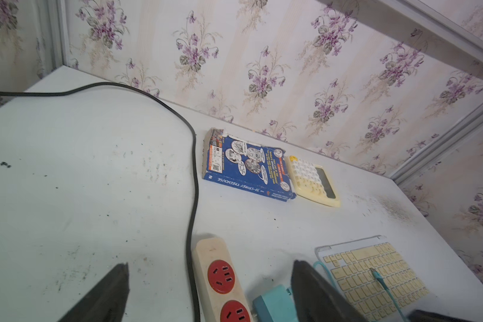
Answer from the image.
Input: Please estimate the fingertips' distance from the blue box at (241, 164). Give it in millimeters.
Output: 336
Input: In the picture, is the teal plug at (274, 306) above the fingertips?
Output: no
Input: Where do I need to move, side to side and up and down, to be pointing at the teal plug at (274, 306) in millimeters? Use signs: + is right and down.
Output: 76, 173
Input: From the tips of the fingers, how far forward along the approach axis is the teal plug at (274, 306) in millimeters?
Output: 80
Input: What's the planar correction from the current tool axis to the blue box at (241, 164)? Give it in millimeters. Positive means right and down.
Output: 60, 111
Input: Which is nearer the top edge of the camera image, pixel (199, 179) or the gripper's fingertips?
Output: pixel (199, 179)
